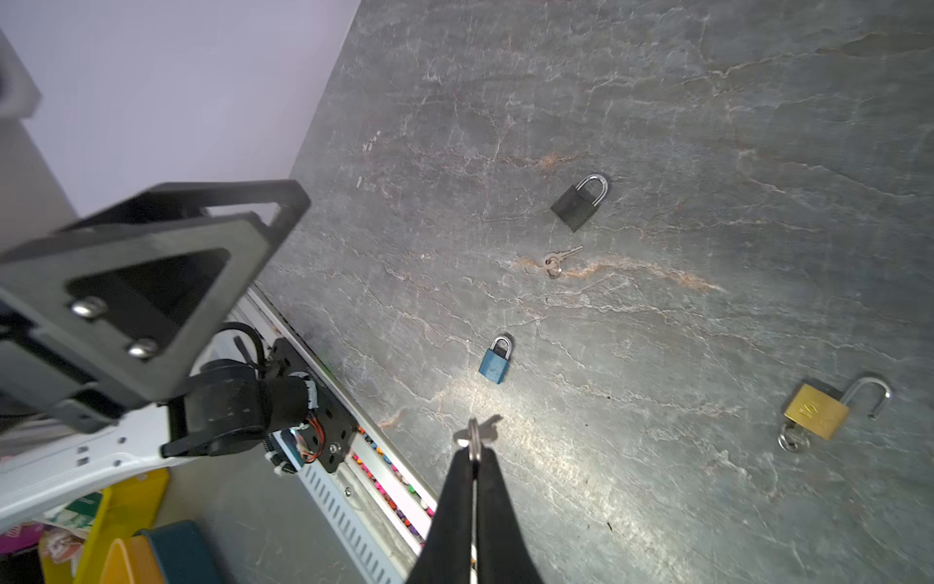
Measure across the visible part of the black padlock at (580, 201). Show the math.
Real span ≈ 5.4 cm
Edges: (562, 220), (605, 177)
Span in pixels = sqrt((605 - 562)^2 + (220 - 177)^2) = 61 px
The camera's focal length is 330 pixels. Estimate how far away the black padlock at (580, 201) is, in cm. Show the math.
Distance = focal length * real span / span in pixels = 330 * 5.4 / 61 = 29.2 cm
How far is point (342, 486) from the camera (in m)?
0.407
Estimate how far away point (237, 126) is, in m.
0.499
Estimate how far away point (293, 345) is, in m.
0.487
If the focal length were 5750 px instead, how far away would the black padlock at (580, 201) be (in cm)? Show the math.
Distance = focal length * real span / span in pixels = 5750 * 5.4 / 61 = 509.0 cm
